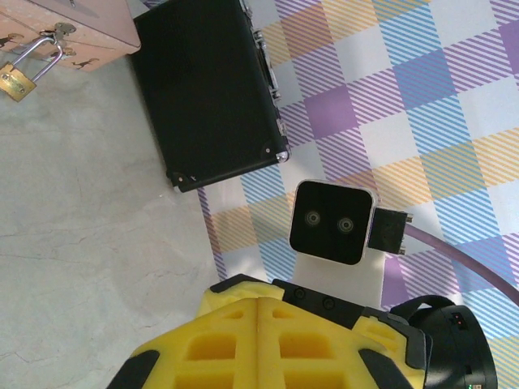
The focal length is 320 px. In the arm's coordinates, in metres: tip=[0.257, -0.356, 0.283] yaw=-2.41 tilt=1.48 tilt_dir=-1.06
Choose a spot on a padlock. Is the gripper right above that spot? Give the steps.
Padlock: pixel (18, 76)
Spot straight below the gripper: left of the image
Offset right in the image ≈ -0.072 m (measured parallel to the ground, though from here the point appears right of the landing spot)
Offset up in the image ≈ 0.266 m
Image right, in the arm's axes = (cos(yaw), sin(yaw)) = (cos(-2.41), sin(-2.41)) = (-0.744, -0.668)
Image up, in the arm's axes = (-sin(yaw), cos(yaw)) = (0.668, -0.744)
Move = offset right × image right + offset up × image up = -0.072 × (-0.744, -0.668) + 0.266 × (0.668, -0.744) = (0.231, -0.150) m
New position = tip + move = (0.257, -0.356) + (0.231, -0.150) = (0.488, -0.506) m
Distance to move = √(0.231² + (-0.150)²) = 0.275 m
Lined up (within 0.02 m)? 0.275 ≥ 0.02, so no
